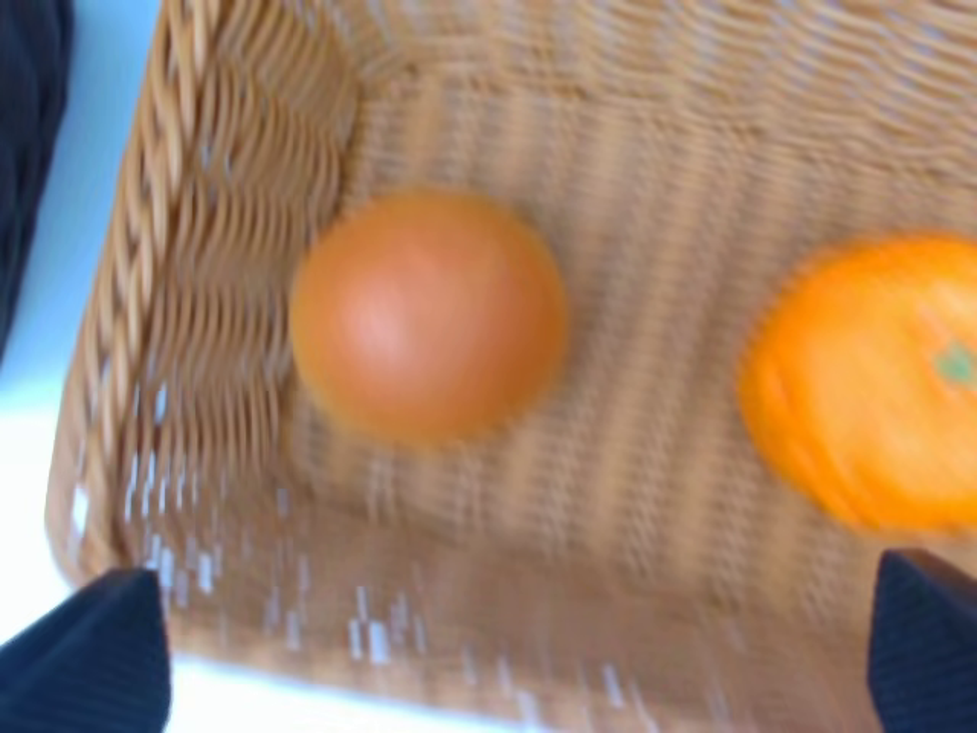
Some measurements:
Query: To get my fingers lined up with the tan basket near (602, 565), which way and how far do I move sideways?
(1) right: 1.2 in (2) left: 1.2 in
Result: 1
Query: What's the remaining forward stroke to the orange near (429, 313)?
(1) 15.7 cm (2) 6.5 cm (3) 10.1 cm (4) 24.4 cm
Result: 3
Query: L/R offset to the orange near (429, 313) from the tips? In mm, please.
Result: left: 17 mm
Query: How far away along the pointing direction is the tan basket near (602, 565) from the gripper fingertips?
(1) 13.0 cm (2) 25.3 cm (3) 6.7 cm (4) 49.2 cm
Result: 1
